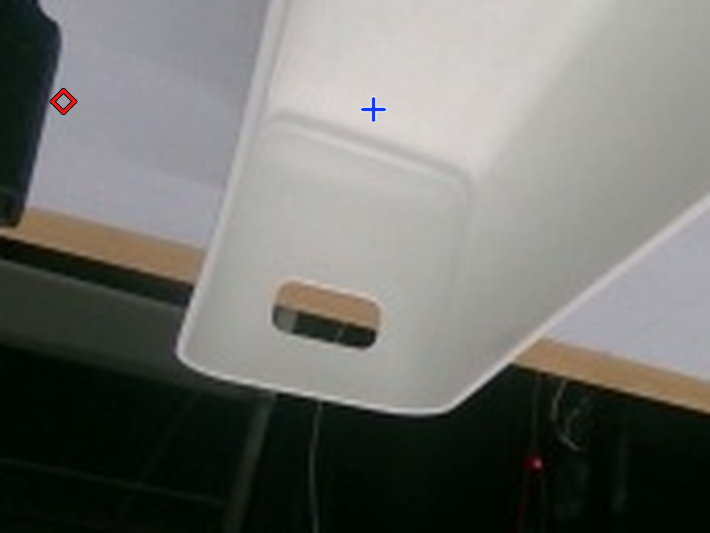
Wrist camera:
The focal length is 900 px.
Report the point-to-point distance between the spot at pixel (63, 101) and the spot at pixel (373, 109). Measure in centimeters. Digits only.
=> 12.9
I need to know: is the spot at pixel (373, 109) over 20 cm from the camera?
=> yes
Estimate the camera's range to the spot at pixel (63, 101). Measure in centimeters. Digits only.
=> 38.5
